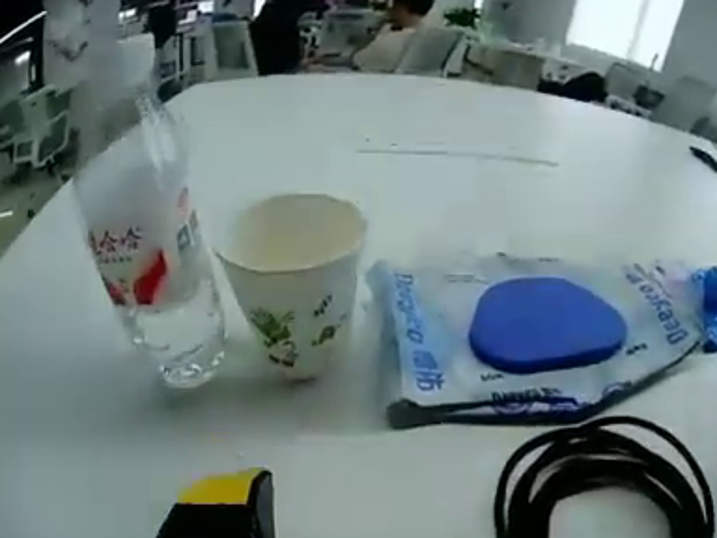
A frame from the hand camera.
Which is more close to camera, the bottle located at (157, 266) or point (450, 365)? bottle located at (157, 266)
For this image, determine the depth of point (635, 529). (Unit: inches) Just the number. 4.9
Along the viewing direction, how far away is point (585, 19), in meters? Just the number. 3.135
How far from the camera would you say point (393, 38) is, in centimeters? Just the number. 176.3
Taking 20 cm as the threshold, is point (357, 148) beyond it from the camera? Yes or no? Yes.
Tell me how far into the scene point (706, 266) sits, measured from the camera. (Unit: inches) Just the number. 12.1
